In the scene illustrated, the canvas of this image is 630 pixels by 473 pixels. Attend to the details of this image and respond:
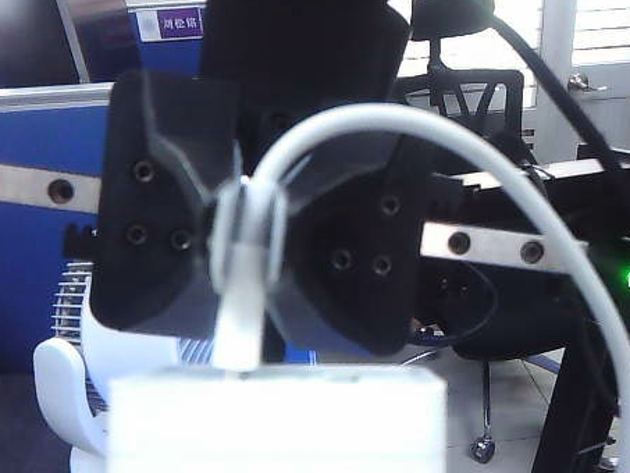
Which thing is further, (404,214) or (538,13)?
(538,13)

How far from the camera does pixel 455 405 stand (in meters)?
1.899

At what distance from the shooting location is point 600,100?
2.037 meters

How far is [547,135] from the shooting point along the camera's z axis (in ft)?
6.887

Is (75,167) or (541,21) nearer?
(75,167)

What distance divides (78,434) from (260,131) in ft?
1.705

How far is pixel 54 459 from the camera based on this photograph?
738 millimetres

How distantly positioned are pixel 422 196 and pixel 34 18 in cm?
86.9

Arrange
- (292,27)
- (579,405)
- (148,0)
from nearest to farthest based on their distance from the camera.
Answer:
(292,27) < (579,405) < (148,0)

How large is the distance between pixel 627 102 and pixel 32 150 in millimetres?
1883

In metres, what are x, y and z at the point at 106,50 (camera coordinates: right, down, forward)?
(-0.449, -0.401, 1.408)

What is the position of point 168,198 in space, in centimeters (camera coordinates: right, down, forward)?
(-3.3, -0.9, 14.4)

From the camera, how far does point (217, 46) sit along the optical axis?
0.536 ft

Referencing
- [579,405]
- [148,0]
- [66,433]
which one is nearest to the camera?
[579,405]

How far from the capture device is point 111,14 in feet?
4.905

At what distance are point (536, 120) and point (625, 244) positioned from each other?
1829 mm

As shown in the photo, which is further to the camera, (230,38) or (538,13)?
(538,13)

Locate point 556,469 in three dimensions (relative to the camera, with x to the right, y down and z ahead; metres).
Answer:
(0.185, 0.178, 0.471)

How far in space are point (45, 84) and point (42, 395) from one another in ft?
1.619

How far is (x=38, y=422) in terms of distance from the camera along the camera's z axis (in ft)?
2.619

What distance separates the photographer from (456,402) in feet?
6.274

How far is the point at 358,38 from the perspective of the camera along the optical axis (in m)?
0.161

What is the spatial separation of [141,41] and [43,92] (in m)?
1.108
